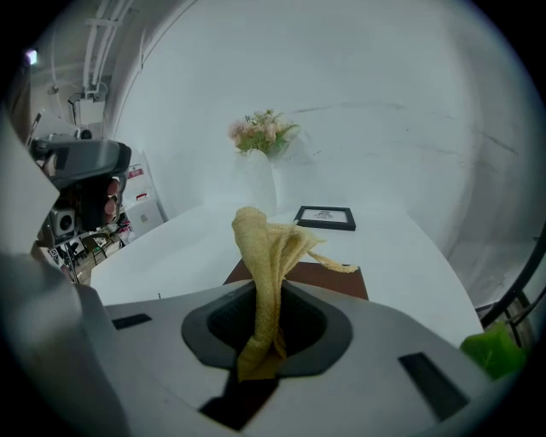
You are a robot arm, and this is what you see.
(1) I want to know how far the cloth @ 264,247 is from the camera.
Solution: roughly 10.1 centimeters
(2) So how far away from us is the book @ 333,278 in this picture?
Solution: roughly 13.2 centimeters
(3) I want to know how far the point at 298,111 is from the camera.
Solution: roughly 32.3 centimeters
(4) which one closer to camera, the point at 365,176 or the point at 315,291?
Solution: the point at 315,291
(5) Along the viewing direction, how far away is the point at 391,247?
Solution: roughly 20.7 centimeters
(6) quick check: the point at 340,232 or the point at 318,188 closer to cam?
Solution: the point at 340,232
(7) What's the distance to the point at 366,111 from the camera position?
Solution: roughly 24.8 centimeters
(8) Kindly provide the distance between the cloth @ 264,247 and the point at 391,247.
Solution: roughly 27.4 centimeters
